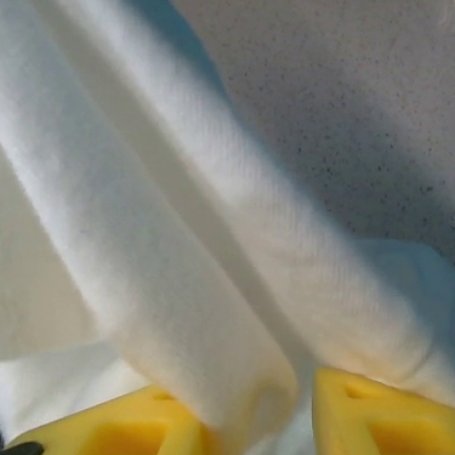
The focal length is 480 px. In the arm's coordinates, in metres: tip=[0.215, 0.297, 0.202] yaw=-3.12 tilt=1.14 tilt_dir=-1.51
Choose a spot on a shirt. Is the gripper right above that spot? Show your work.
Shirt: pixel (111, 223)
Where the gripper would land: (264, 392)
Gap right in the image ≈ -0.017 m
Gap up in the image ≈ 0.008 m
Image right, in the arm's axes = (cos(yaw), sin(yaw)) = (cos(-3.12), sin(-3.12)) = (-1.000, -0.022)
Image up, in the arm's axes = (-sin(yaw), cos(yaw)) = (0.022, -1.000)
Move = gap right * image right + gap up * image up = -0.017 * (-1.000, -0.022) + 0.008 * (0.022, -1.000) = (0.017, -0.008) m
Goal = tip + move = (0.215, 0.297) + (0.017, -0.008) = (0.232, 0.289) m
Distance to move = sqrt(0.017^2 + (-0.008)^2) = 0.019 m
Lined up (within 0.02 m)? 0.019 < 0.02, so yes
